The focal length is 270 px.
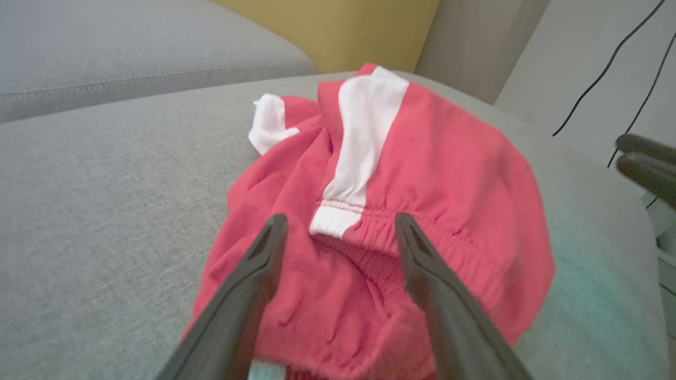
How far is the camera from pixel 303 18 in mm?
658

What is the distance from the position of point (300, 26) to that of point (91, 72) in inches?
18.06

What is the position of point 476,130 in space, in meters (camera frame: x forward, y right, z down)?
(0.159, 0.080, -0.034)

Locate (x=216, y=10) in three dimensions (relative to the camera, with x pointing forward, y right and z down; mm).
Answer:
(694, -307, -453)

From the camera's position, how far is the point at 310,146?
0.150 meters

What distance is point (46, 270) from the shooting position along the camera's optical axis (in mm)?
113

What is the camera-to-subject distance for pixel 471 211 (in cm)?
11.1

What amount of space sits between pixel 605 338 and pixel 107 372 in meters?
0.265

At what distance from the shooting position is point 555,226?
0.236m

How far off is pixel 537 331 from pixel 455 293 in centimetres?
13.2

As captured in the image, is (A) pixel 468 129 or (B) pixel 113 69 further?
(B) pixel 113 69

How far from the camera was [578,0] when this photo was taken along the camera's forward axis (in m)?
0.667

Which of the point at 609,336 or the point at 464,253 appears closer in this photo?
the point at 464,253

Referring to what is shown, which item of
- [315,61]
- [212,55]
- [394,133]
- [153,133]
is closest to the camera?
[394,133]

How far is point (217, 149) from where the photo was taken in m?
0.203

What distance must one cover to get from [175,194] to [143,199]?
0.016 metres

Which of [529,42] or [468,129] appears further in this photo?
[529,42]

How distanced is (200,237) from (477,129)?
16.7cm

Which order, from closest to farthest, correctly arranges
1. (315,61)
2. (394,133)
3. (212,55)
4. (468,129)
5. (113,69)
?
1. (394,133)
2. (468,129)
3. (113,69)
4. (212,55)
5. (315,61)

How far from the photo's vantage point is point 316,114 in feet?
0.694

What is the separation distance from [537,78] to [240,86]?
0.857 m

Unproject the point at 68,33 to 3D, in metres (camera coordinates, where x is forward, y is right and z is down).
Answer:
(0.393, -0.400, -0.233)

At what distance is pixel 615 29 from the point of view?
63.9 cm
